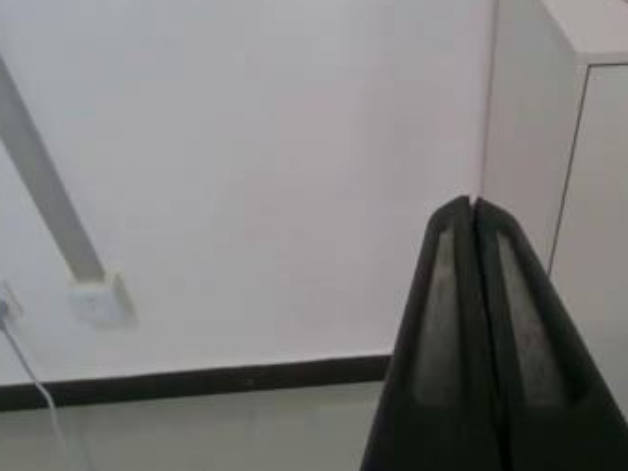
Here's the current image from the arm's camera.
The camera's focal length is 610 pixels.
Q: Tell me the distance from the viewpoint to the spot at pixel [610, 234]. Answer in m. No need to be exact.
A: approx. 0.47 m
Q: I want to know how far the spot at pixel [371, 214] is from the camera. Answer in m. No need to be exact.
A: approx. 0.77 m
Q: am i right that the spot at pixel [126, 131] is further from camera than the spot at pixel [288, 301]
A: no
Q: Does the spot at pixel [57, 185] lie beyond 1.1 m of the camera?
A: no
